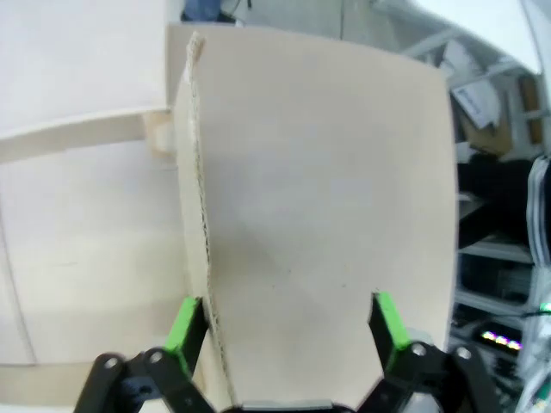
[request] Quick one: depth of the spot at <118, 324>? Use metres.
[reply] ~0.303 m
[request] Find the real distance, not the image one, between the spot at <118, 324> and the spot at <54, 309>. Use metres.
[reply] ~0.080 m
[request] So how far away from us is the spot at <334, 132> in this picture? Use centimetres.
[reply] ~37.6 cm
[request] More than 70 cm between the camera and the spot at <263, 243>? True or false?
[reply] False
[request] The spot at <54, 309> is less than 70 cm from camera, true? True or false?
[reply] True
